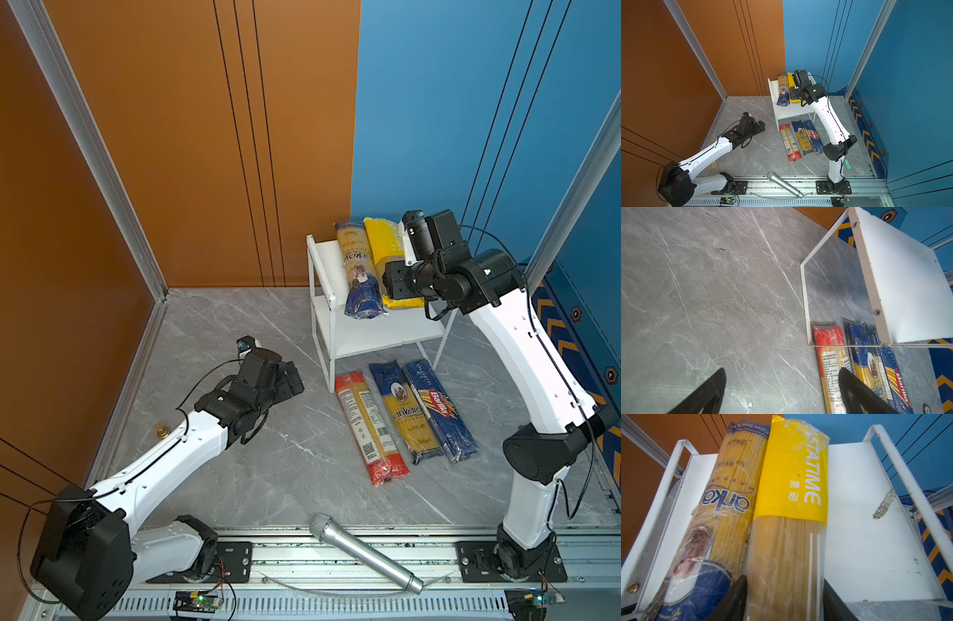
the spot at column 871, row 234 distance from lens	18 centimetres
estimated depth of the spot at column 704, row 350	20 centimetres
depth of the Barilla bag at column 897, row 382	30 centimetres
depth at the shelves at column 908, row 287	18 centimetres
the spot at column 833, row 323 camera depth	32 centimetres
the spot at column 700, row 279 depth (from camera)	22 centimetres
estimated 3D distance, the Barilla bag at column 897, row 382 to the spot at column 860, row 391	37 centimetres
